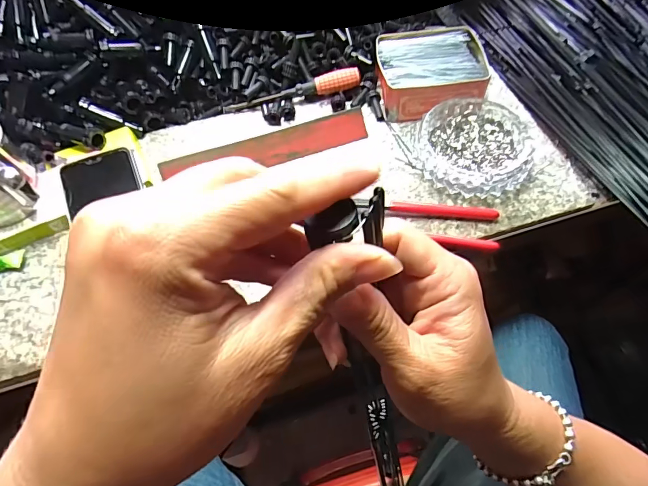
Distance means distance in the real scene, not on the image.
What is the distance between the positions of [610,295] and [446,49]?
85.2 centimetres

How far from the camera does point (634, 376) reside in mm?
1022

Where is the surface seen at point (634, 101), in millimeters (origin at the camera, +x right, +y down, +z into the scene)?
(365, -166, 453)

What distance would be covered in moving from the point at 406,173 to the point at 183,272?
1.229 ft

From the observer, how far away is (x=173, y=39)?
0.50 m

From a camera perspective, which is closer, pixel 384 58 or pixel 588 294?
pixel 384 58

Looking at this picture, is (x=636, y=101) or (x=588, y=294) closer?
(x=636, y=101)

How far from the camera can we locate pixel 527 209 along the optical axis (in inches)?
16.02

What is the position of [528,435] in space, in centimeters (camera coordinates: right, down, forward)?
(10.0, 9.4, 19.0)

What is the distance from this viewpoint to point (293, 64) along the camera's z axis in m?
0.51

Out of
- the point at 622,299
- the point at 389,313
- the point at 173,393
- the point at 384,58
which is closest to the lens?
the point at 173,393

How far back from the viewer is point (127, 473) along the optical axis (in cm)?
10.4

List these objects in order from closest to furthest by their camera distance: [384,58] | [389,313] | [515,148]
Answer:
[389,313] → [515,148] → [384,58]

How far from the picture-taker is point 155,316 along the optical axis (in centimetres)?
10.0

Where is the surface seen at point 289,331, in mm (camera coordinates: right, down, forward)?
(-10, 26, 121)

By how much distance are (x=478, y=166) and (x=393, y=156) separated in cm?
9.4

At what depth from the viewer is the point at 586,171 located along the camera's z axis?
45.5 centimetres

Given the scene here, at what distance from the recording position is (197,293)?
0.10 meters

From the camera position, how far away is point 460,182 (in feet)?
1.32

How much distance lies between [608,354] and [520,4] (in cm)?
94.3

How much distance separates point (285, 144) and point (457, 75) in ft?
0.72

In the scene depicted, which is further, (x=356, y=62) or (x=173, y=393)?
(x=356, y=62)

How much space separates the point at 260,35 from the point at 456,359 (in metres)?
0.50
